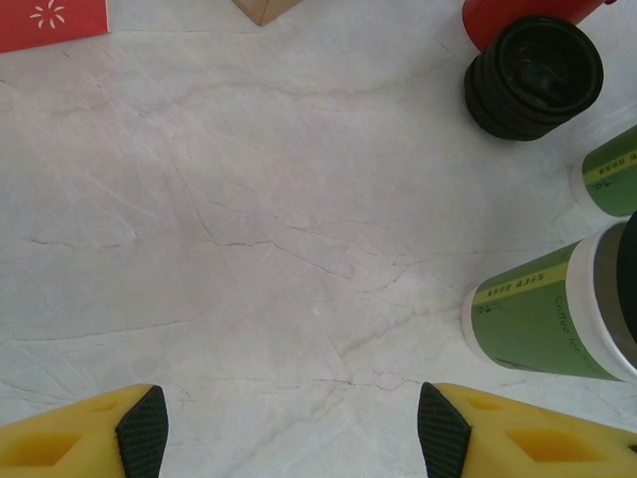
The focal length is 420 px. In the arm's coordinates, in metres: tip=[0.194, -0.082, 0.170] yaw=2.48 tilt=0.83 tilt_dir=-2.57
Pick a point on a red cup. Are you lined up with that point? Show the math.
Red cup: at (491, 10)
Going straight down, the gripper lands at: (195, 394)
Gap right in the image ≈ 0.235 m
Gap up in the image ≈ 0.319 m
Image right, in the arm's axes = (cos(yaw), sin(yaw)) = (cos(2.48), sin(2.48)) = (-0.789, 0.614)
Image up, in the arm's axes = (-sin(yaw), cos(yaw)) = (-0.614, -0.789)
Move = gap right × image right + gap up × image up = 0.235 × (-0.789, 0.614) + 0.319 × (-0.614, -0.789) = (-0.381, -0.107) m
Goal = tip + move = (0.194, -0.082) + (-0.381, -0.107) = (-0.187, -0.189) m
Length of the move = √((-0.381)² + (-0.107)²) = 0.396 m
Lined up (within 0.02 m)? 0.396 ≥ 0.02, so no
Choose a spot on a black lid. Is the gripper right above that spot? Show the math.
Black lid: at (626, 262)
Going straight down, the gripper lands at: (195, 394)
Gap right in the image ≈ 0.182 m
Gap up in the image ≈ 0.058 m
Image right, in the arm's axes = (cos(yaw), sin(yaw)) = (cos(2.48), sin(2.48)) = (-0.789, 0.614)
Image up, in the arm's axes = (-sin(yaw), cos(yaw)) = (-0.614, -0.789)
Move = gap right × image right + gap up × image up = 0.182 × (-0.789, 0.614) + 0.058 × (-0.614, -0.789) = (-0.179, 0.066) m
Goal = tip + move = (0.194, -0.082) + (-0.179, 0.066) = (0.015, -0.016) m
Length of the move = √((-0.179)² + 0.066²) = 0.191 m
Lined up (within 0.02 m)? 0.191 ≥ 0.02, so no
